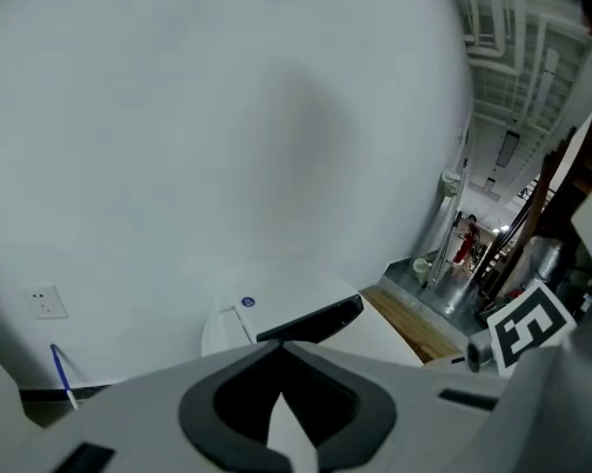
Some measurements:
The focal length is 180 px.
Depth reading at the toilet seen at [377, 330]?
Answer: Approximately 35.4 cm.
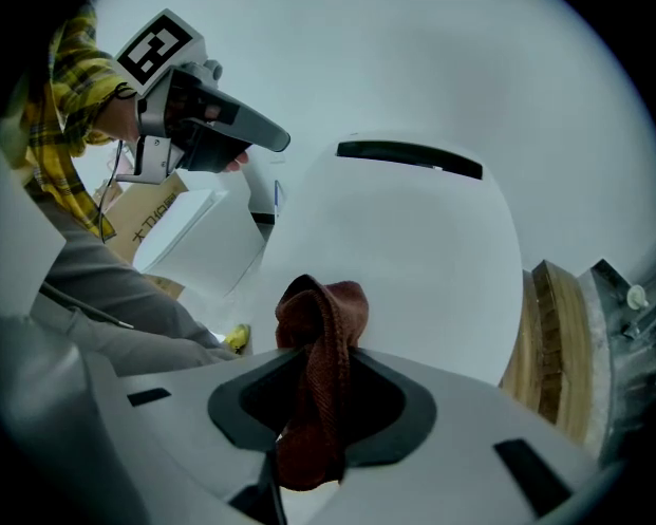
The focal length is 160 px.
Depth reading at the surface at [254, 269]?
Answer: Approximately 82.9 cm.
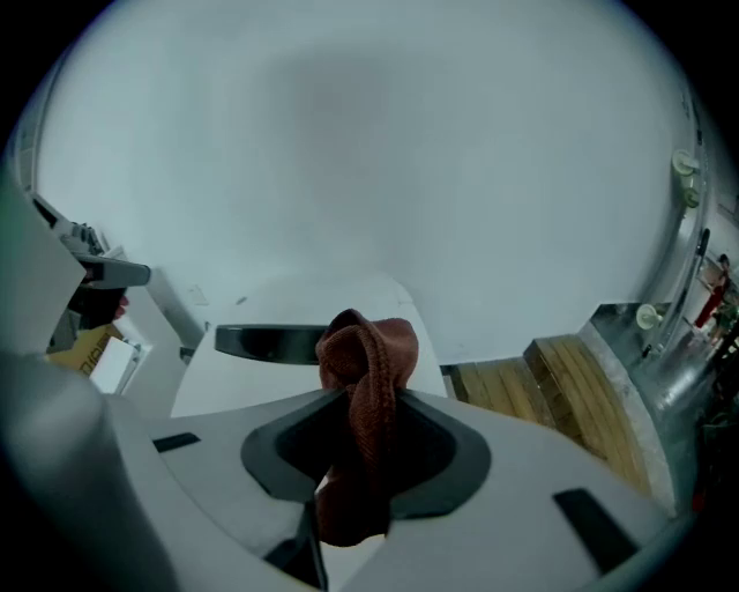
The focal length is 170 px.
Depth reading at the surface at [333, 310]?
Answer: Approximately 25.2 cm.
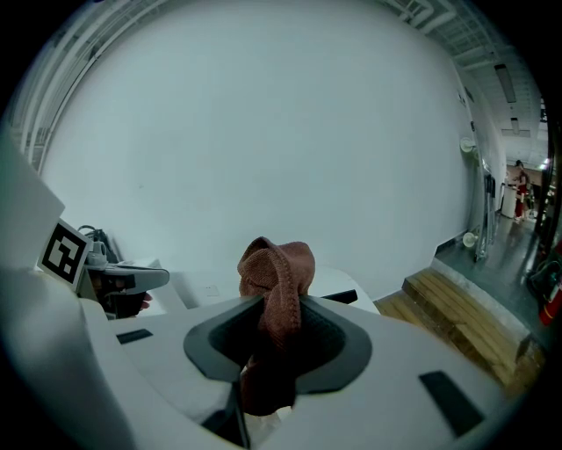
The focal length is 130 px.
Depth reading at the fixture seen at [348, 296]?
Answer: Approximately 41.0 cm.
